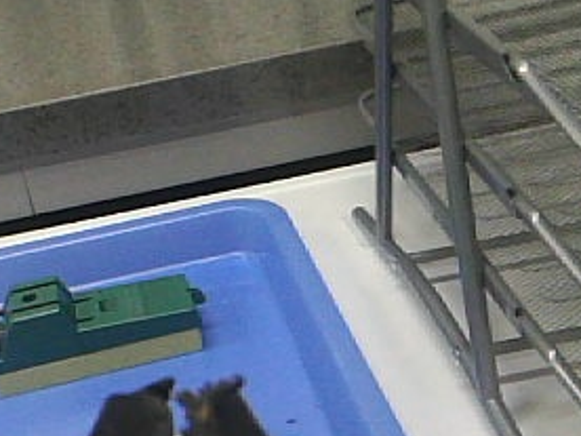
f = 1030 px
How much farther away does the spot at pixel (291, 20) sit than the spot at pixel (468, 142)?
[1] 0.504m [2] 0.310m
2
What's farther from the viewpoint: the spot at pixel (112, 428) or the spot at pixel (401, 415)?
[1] the spot at pixel (112, 428) [2] the spot at pixel (401, 415)
2
i need the depth for the spot at pixel (554, 253)
[1] 0.398m [2] 0.848m
1
Next: depth of the spot at pixel (430, 287) minus depth of the spot at pixel (352, 386).
[1] 0.010m [2] 0.020m [3] 0.080m [4] 0.040m
3
